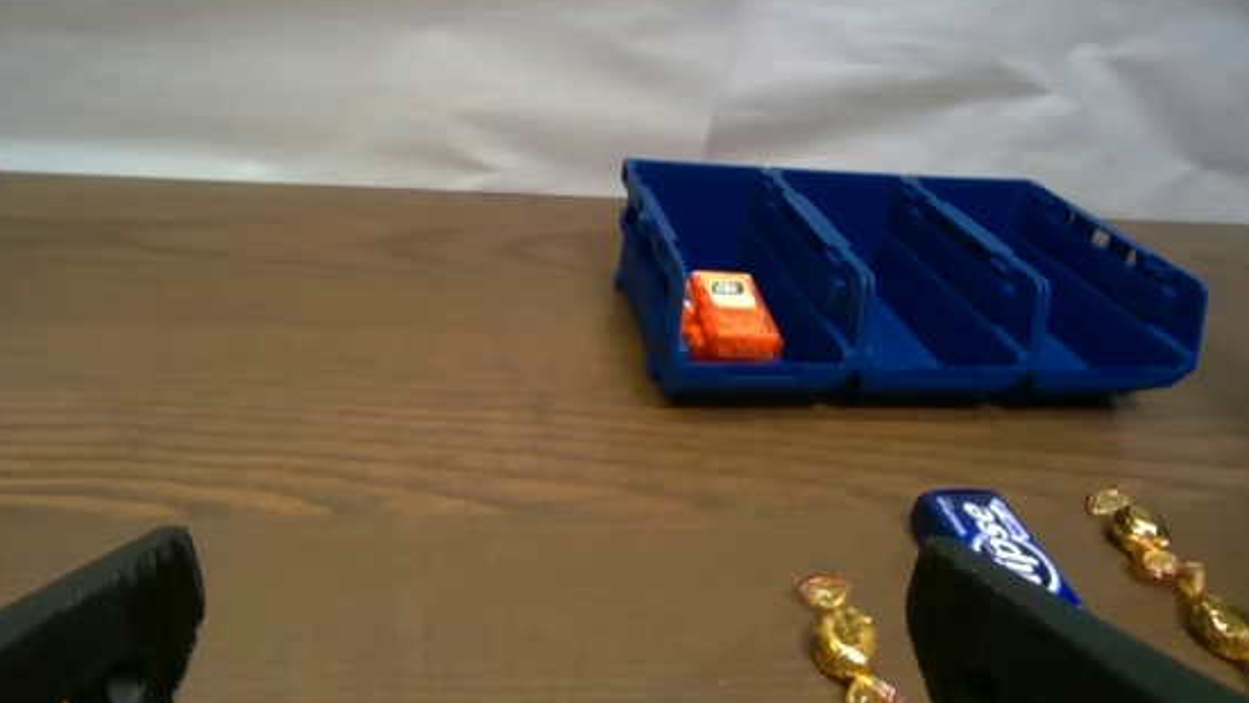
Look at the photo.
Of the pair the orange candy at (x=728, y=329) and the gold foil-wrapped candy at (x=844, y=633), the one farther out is the orange candy.
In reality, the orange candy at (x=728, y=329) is 4.6 centimetres wide.
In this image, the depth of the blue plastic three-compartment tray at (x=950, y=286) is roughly 44.2 centimetres.
